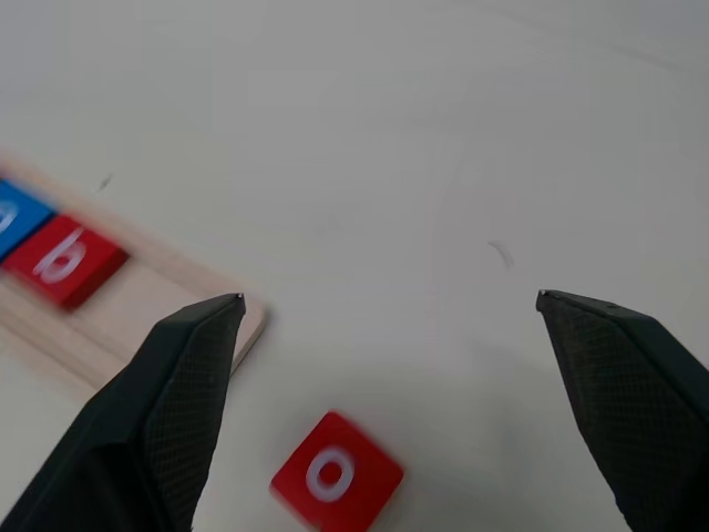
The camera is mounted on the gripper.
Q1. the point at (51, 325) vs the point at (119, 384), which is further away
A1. the point at (51, 325)

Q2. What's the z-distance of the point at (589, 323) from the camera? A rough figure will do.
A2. approx. 0.08 metres

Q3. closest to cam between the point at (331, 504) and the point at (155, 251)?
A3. the point at (331, 504)

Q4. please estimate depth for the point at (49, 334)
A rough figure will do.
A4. approx. 0.15 metres

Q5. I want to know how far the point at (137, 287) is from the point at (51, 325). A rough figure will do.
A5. approx. 0.03 metres

